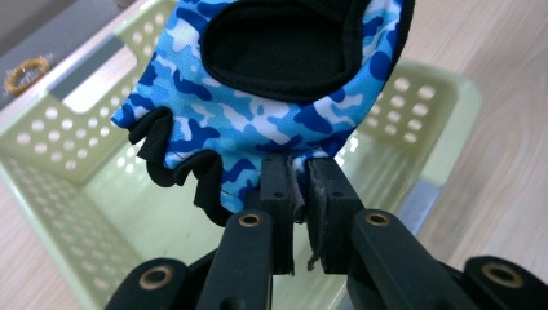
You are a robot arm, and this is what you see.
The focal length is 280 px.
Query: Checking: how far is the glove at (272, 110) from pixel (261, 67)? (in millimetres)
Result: 16 mm.
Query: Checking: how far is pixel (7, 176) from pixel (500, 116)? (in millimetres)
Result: 370 mm.
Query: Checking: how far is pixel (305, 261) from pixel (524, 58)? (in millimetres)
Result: 251 mm.
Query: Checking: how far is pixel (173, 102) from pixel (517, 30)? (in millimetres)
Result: 314 mm.
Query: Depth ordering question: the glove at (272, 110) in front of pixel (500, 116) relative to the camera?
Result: Yes.
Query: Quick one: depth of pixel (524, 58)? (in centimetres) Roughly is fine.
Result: 24 cm.
